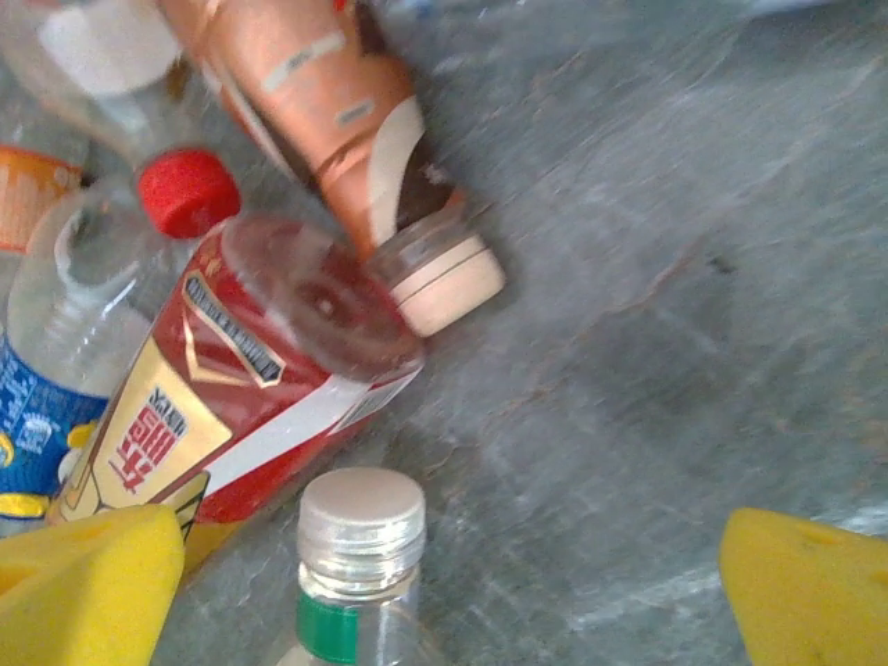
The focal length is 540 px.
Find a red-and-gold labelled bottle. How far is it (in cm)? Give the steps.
Pixel: (236, 404)
Opposite edges: (141, 350), (324, 454)
Span in pixels = √((324 - 141)² + (454 - 350)²) = 210 px
Actual span ≈ 6.0 cm
Depth = focal length × actual span / span in pixels = 540 × 6.0 / 210 = 15.4 cm
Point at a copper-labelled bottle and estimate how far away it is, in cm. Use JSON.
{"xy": [333, 111], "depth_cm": 14.5}
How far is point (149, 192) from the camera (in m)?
0.176
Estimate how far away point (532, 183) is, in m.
0.173
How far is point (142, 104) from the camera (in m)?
0.186
